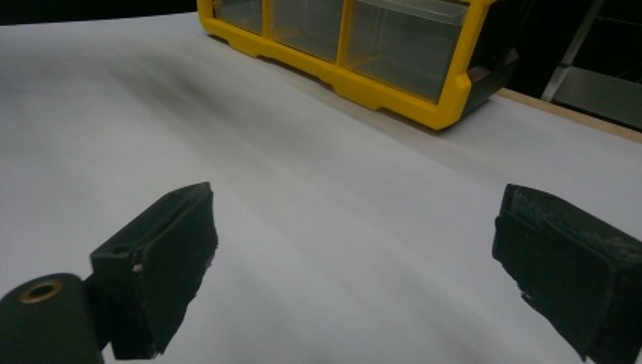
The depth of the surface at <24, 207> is 19.2 centimeters.
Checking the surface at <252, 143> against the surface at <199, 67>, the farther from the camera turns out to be the surface at <199, 67>.
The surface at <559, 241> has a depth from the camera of 6.9 centimeters.
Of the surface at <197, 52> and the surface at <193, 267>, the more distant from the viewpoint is the surface at <197, 52>.
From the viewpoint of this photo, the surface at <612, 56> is 116.5 centimeters away.
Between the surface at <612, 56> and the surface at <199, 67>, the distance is 144.9 centimeters.
